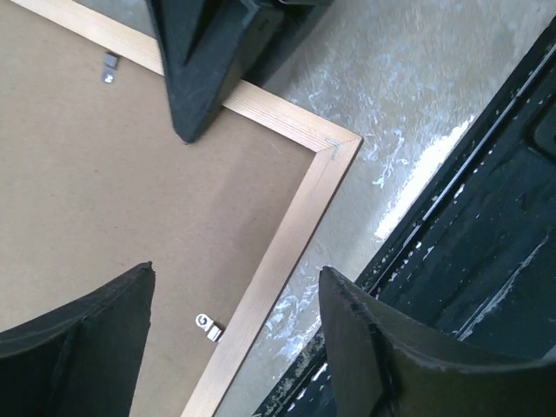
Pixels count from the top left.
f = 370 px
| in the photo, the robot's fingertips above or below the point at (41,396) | above |
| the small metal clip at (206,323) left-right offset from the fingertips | 3 centimetres left |
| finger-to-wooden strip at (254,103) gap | 9 centimetres |
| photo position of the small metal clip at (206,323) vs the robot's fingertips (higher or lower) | lower |
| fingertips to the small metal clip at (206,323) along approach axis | 4 centimetres |
